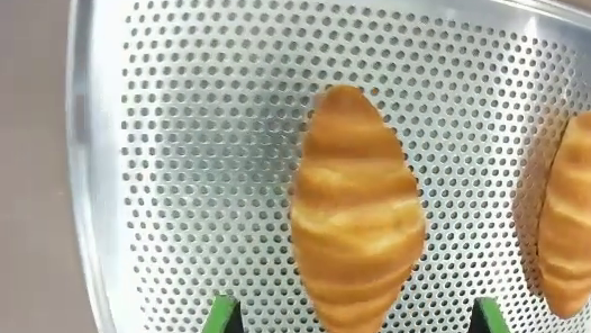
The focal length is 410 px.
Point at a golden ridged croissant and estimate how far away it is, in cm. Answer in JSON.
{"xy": [356, 210], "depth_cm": 18.2}
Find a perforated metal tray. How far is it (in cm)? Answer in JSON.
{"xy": [203, 51], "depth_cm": 18.7}
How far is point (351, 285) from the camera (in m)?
0.192
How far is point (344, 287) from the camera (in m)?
0.192
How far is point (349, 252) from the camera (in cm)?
18.4
